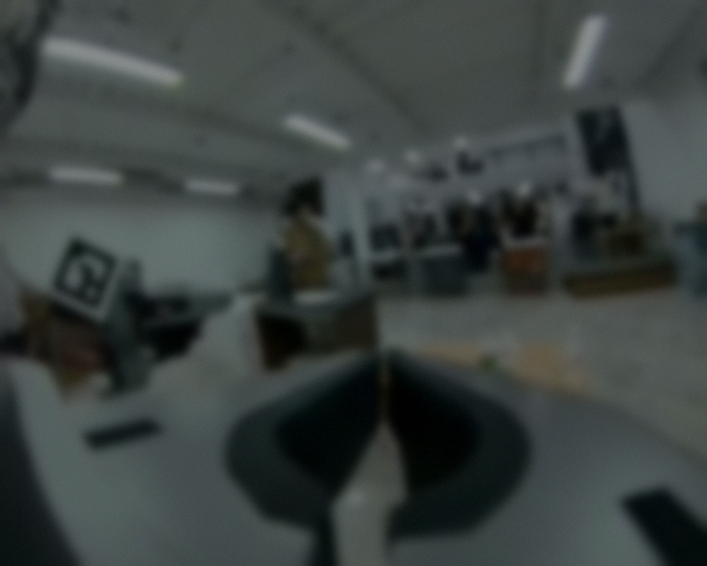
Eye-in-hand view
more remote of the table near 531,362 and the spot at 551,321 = spot at 551,321
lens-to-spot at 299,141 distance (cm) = 374
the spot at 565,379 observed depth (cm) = 79
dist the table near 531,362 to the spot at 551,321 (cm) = 171
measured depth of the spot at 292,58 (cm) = 172
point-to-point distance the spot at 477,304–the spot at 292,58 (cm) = 369
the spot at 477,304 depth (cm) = 327
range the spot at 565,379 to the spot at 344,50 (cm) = 283
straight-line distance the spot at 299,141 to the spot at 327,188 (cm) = 150
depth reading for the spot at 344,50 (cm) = 166
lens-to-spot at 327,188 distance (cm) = 517
